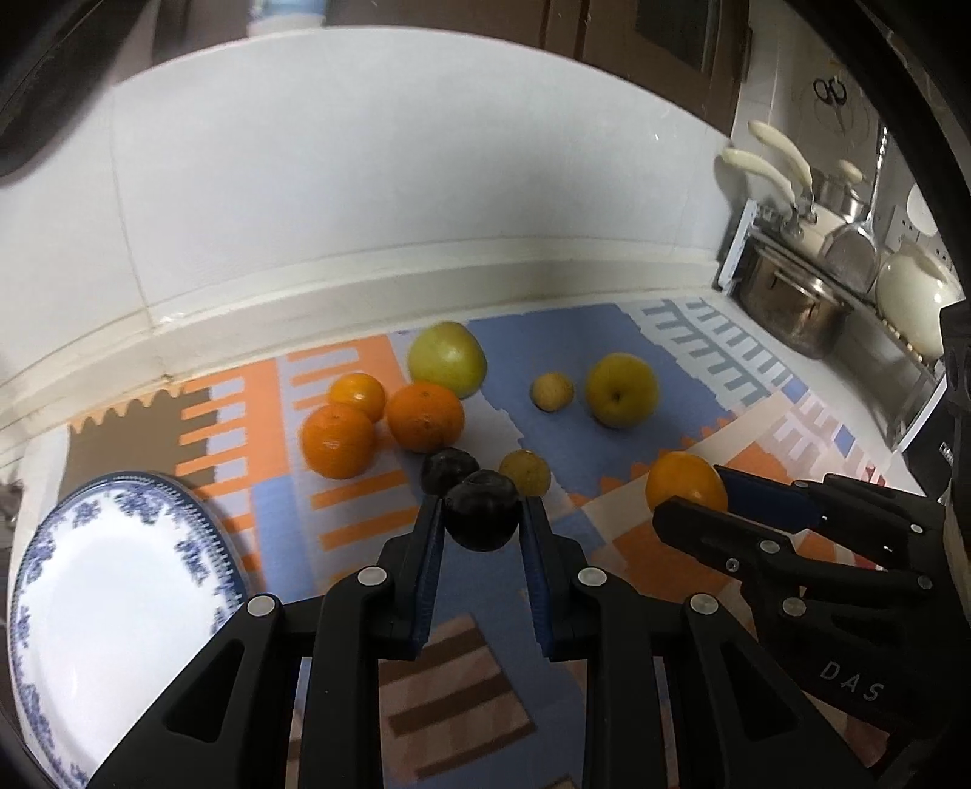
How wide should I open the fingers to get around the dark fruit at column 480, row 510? 2.6 cm
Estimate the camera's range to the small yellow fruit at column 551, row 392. 23.1 cm
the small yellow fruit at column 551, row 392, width 2.9 cm
